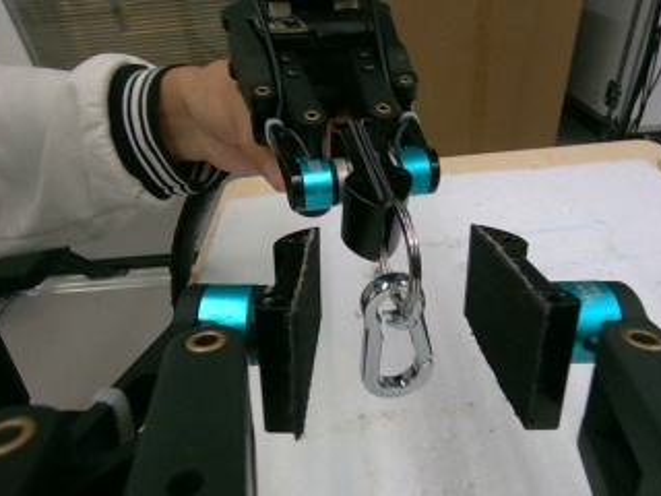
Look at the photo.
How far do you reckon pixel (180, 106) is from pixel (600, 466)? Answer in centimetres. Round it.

They're about 24 cm apart.

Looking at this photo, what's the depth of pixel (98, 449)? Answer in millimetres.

Roughly 65 mm.

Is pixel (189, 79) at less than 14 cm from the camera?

nope

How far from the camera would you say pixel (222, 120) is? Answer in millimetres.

215 mm or so.

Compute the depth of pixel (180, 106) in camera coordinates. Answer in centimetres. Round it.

It's 24 cm away.

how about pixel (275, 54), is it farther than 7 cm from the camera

yep

